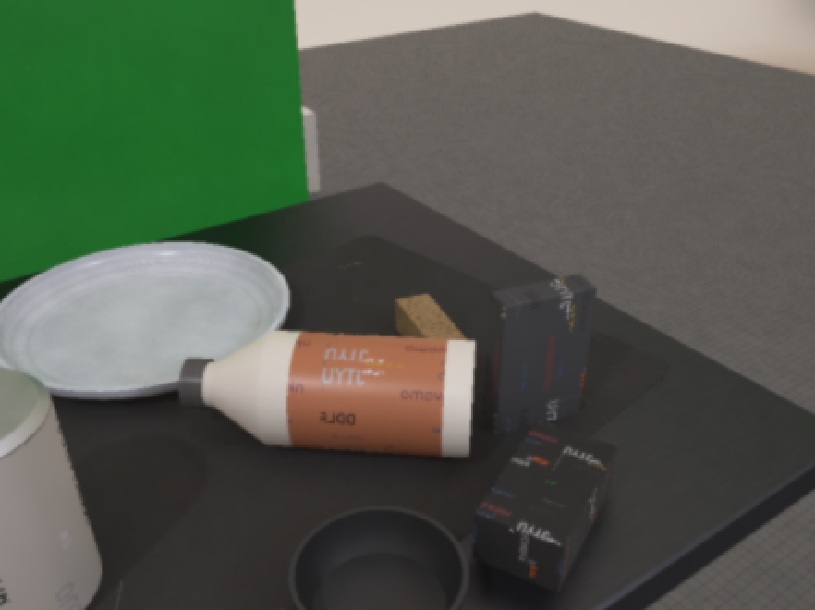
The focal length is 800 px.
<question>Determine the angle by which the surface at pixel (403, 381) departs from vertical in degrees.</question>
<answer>49 deg</answer>
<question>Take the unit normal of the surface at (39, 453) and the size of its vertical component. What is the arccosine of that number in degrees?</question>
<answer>90 deg</answer>
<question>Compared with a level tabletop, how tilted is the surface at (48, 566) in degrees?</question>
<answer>90 deg</answer>
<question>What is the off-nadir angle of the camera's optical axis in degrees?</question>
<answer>60 deg</answer>
